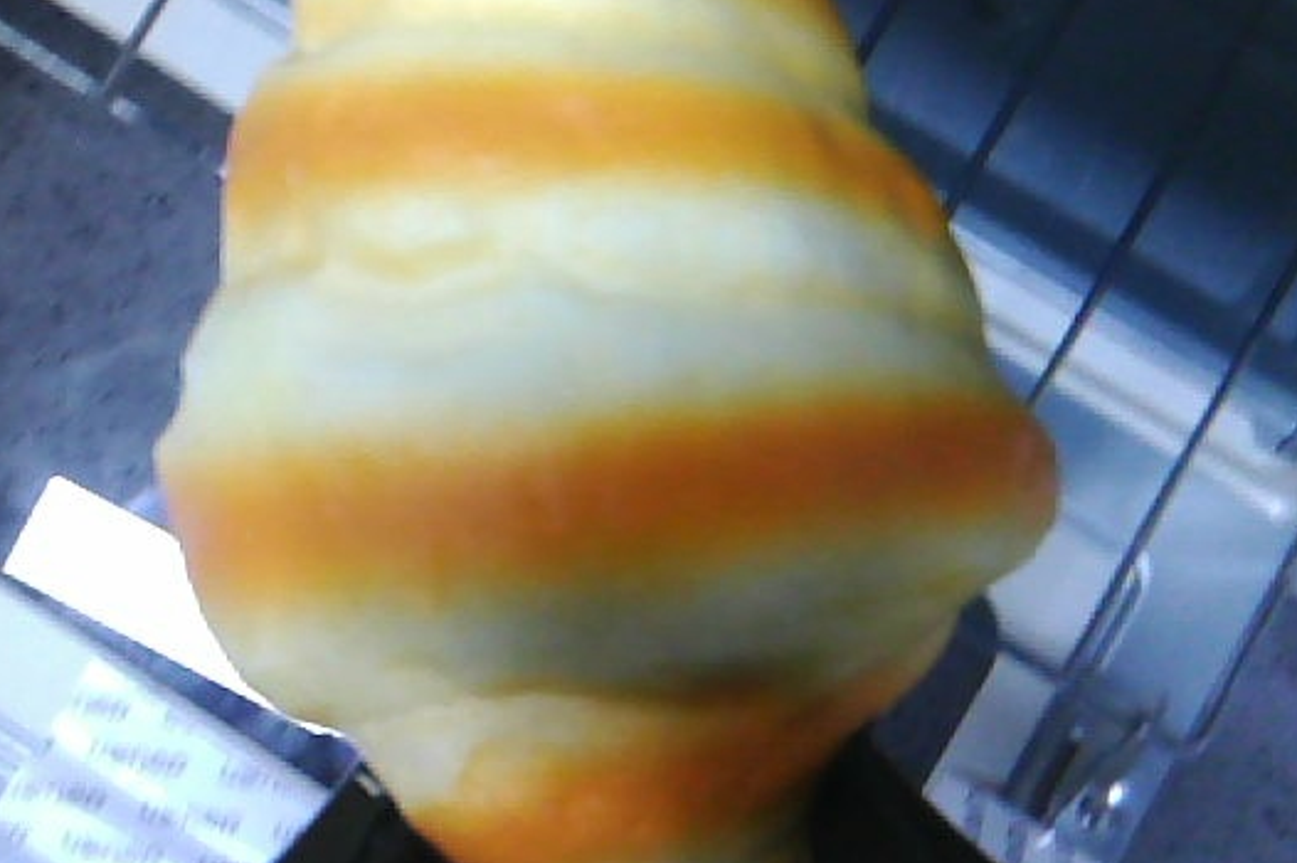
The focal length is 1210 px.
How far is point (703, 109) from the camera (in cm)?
9.1
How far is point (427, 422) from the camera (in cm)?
8.2
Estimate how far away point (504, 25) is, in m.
0.093
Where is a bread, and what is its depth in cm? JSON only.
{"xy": [597, 457], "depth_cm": 8.2}
